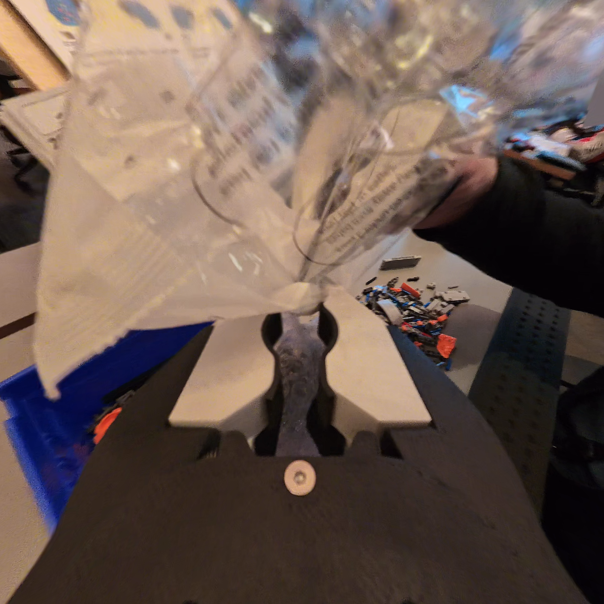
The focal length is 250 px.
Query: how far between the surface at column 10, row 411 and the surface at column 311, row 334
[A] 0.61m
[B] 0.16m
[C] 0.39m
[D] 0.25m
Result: D
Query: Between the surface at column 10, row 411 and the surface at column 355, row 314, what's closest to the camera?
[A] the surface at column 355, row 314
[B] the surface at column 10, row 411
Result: A
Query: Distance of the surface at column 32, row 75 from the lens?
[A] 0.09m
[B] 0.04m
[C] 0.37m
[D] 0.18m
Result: D
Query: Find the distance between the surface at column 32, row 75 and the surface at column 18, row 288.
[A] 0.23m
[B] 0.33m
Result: B
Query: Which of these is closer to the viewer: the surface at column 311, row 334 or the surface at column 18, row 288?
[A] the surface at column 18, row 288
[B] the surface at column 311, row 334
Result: B
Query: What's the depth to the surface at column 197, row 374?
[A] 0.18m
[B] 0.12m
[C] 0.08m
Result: C
